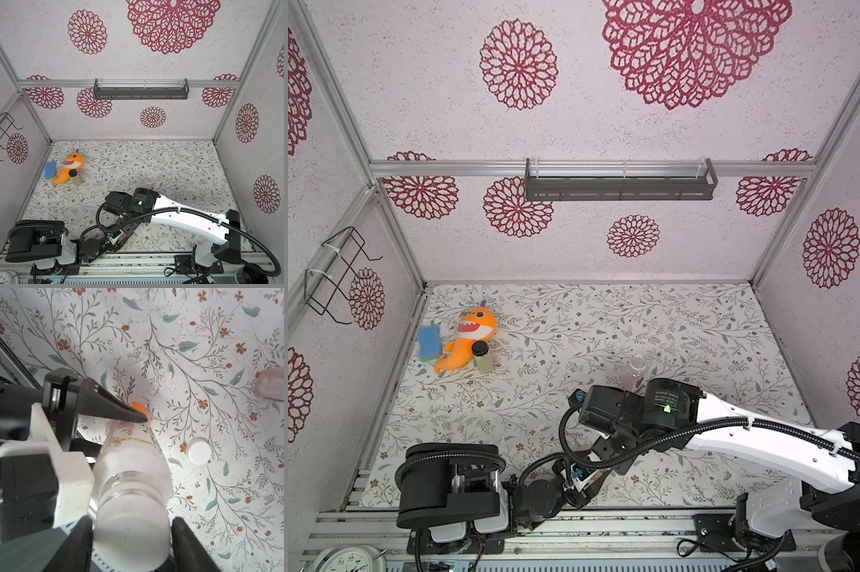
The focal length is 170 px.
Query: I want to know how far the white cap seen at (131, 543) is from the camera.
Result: Approximately 8.7 cm.
